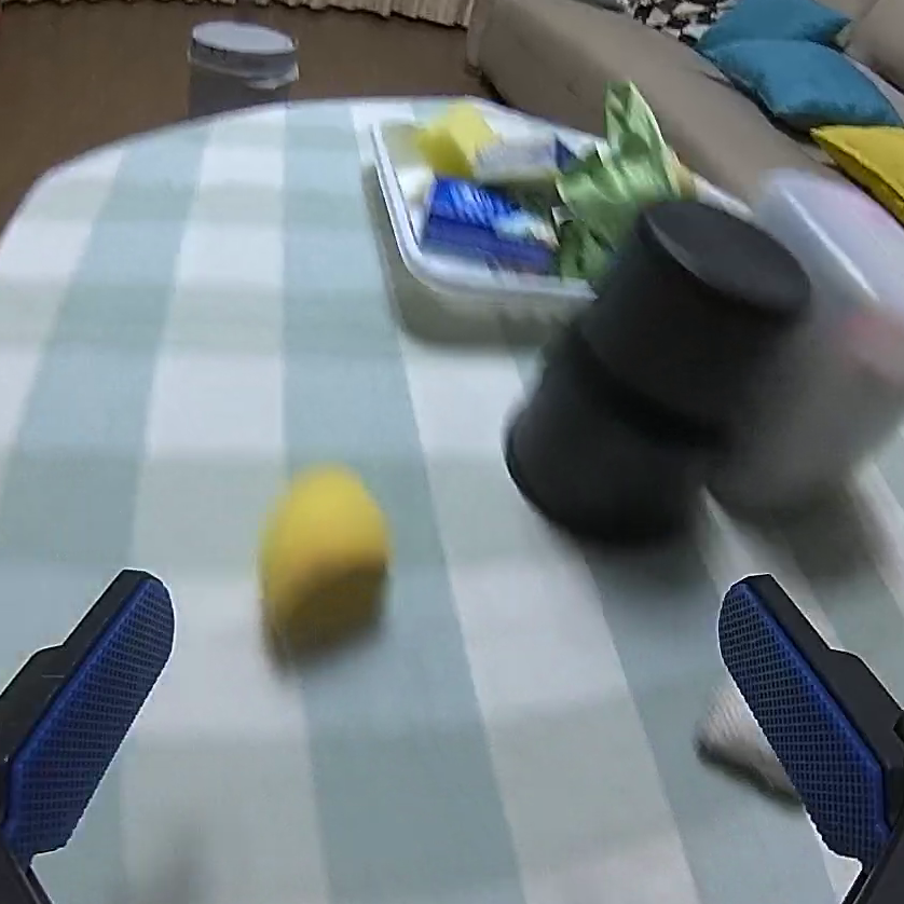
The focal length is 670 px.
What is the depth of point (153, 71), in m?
1.649
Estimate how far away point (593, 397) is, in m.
0.216
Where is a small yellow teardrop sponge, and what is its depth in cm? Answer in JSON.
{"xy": [325, 536], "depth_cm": 17.6}
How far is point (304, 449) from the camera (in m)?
0.244
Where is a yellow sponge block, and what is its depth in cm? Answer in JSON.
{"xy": [450, 141], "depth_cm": 37.3}
